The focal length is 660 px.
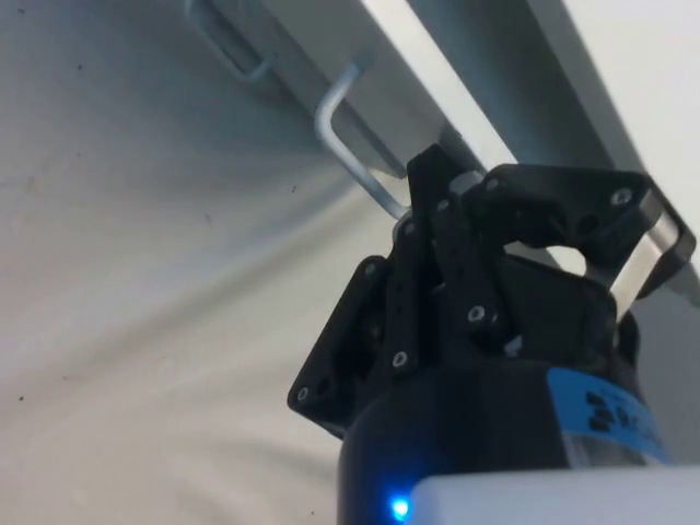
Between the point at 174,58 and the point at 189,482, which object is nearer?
the point at 174,58

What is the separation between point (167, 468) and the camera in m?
0.595

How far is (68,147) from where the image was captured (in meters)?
0.466

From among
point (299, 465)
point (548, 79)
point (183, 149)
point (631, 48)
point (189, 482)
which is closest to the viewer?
point (631, 48)

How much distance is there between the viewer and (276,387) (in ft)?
2.052

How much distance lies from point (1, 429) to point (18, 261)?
0.134 metres

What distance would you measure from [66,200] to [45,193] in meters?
0.014

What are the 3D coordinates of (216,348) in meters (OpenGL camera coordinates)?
(-0.119, -0.065, -0.579)

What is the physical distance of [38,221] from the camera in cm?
47.3

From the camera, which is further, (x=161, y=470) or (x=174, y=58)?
(x=161, y=470)

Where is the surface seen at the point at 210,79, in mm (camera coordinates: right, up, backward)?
(-106, 145, -499)

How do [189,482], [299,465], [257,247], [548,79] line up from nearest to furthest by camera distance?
[548,79], [257,247], [189,482], [299,465]

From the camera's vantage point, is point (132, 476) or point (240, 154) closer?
point (240, 154)

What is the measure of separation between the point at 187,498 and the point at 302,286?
0.223 meters

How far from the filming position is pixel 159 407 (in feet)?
1.871

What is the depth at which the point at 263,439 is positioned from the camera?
0.638 m

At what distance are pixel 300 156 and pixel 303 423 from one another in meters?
0.265

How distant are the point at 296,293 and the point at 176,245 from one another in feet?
0.400

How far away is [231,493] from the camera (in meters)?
0.641

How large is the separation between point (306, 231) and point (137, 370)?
0.183 meters

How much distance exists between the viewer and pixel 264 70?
46.6 cm

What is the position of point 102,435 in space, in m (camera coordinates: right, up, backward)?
(-0.206, -0.134, -0.553)

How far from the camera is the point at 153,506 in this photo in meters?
0.601
